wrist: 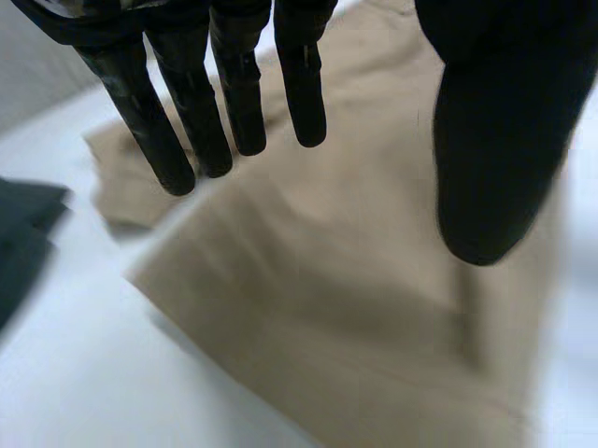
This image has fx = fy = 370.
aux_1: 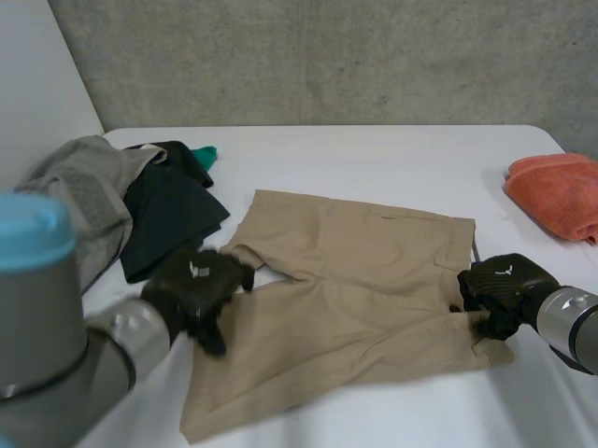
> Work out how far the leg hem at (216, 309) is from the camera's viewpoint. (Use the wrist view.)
22.0 cm
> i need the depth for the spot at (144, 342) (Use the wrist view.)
21.2 cm
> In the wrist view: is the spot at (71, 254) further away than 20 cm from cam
Yes
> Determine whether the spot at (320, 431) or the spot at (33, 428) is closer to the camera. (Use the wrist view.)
The spot at (320, 431)
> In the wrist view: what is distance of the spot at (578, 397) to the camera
15.3 cm
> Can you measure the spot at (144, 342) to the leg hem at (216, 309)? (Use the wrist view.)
4.4 cm
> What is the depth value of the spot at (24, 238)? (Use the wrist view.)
28.4 cm
